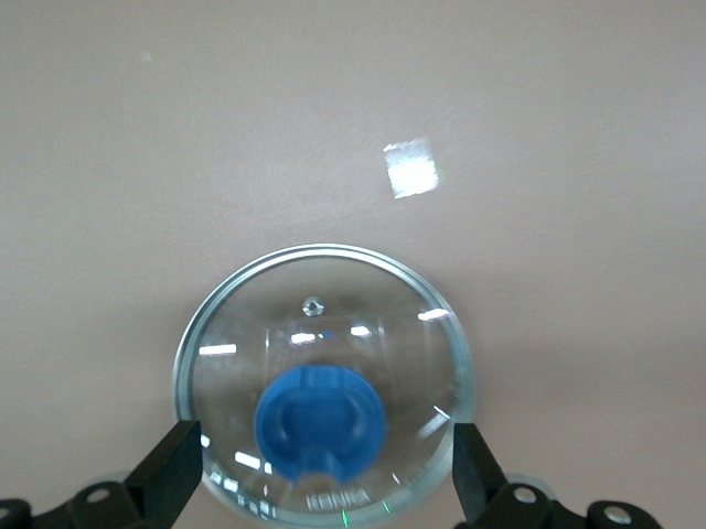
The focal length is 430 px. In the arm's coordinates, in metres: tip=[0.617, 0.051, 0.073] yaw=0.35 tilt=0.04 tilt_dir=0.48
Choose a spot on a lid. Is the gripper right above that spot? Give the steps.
Lid: pixel (324, 369)
Going straight down, the gripper lands at: (331, 395)
Offset right in the image ≈ -0.004 m
Offset up in the image ≈ 0.010 m
Image right, in the arm's axes = (cos(yaw), sin(yaw)) = (cos(0.35), sin(0.35)) = (0.939, 0.343)
Image up, in the arm's axes = (-sin(yaw), cos(yaw)) = (-0.343, 0.939)
Move = offset right × image right + offset up × image up = -0.004 × (0.939, 0.343) + 0.010 × (-0.343, 0.939) = (-0.007, 0.008) m
Target = tip + move = (0.617, 0.051) + (-0.007, 0.008) = (0.610, 0.059) m
Distance to move = √((-0.007)² + 0.008²) = 0.011 m
Lined up (within 0.02 m)? 0.011 < 0.02, so yes
